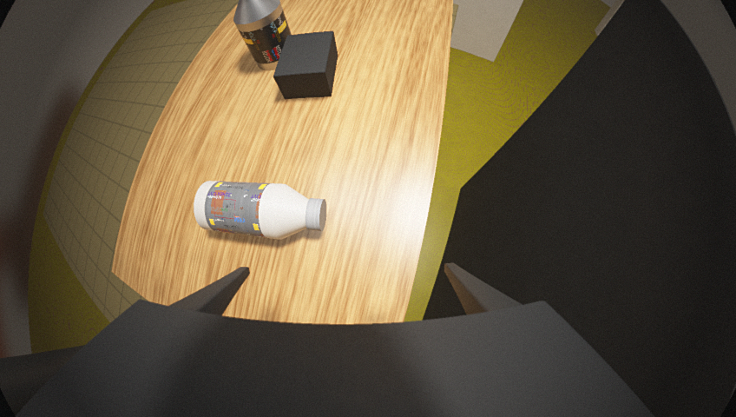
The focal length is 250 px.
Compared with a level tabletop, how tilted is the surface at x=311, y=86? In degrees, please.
~90 degrees
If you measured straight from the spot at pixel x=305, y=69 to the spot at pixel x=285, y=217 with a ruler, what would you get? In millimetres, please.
~168 millimetres
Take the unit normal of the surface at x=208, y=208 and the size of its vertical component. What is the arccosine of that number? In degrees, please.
~18 degrees
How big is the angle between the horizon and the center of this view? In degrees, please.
~77 degrees
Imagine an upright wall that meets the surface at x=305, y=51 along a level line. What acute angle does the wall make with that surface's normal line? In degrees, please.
~0 degrees
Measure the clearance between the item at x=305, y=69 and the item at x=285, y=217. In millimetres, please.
~124 millimetres
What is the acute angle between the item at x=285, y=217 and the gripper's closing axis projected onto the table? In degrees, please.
~6 degrees
